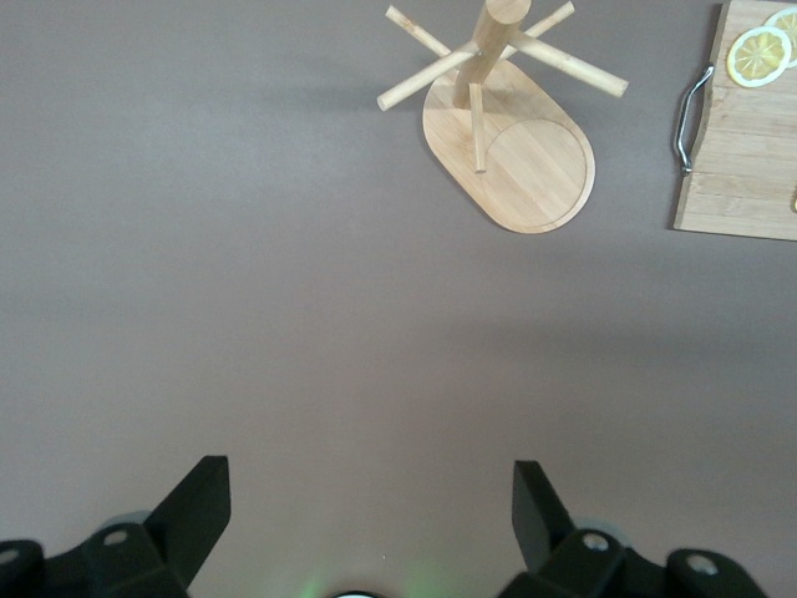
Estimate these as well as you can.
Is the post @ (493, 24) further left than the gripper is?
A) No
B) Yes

A) No

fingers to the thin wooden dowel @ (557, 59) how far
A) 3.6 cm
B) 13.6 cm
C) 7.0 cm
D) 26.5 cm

D) 26.5 cm

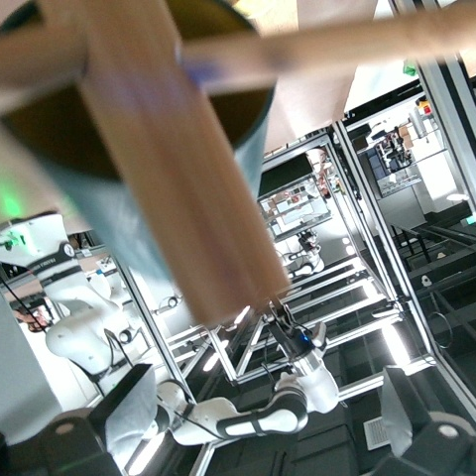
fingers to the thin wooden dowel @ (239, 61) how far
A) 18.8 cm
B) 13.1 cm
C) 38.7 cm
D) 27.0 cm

B) 13.1 cm

